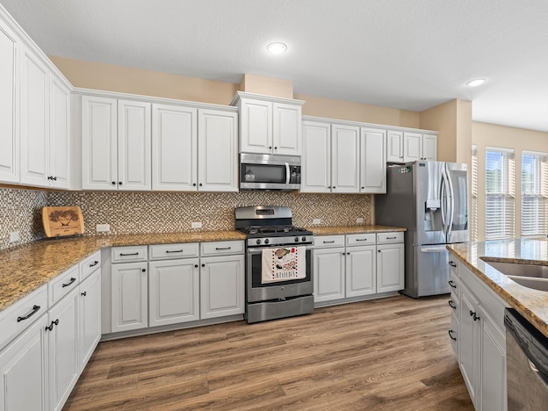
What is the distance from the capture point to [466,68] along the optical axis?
315 centimetres

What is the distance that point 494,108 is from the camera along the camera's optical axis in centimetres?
445

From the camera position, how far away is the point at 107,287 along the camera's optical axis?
99.7 inches

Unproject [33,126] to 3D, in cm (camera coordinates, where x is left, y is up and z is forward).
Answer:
(168, 55, 195)

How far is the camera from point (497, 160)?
5.41m

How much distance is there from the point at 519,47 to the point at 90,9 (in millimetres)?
3855

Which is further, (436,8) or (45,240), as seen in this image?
(45,240)

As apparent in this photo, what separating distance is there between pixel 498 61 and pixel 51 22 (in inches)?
171

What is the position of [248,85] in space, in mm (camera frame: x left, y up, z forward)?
(297, 1416, 3301)

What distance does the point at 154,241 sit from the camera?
8.72ft

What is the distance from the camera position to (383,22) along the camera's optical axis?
7.69 feet

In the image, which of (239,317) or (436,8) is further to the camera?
(239,317)

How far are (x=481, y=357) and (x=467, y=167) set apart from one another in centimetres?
336

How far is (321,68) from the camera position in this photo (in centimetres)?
315

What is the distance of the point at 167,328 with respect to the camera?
2.78m

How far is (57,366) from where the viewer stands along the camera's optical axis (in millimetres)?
1523

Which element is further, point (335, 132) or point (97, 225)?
point (335, 132)

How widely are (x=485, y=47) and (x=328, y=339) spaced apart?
3.19 meters

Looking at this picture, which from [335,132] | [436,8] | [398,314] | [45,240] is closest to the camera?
[436,8]

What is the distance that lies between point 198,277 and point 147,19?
232 cm

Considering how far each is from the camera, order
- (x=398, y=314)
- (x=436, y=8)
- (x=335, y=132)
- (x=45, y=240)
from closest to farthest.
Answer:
1. (x=436, y=8)
2. (x=45, y=240)
3. (x=398, y=314)
4. (x=335, y=132)

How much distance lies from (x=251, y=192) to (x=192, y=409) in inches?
92.5

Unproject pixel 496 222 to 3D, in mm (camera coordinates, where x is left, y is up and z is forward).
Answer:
(-4271, -328, 5383)
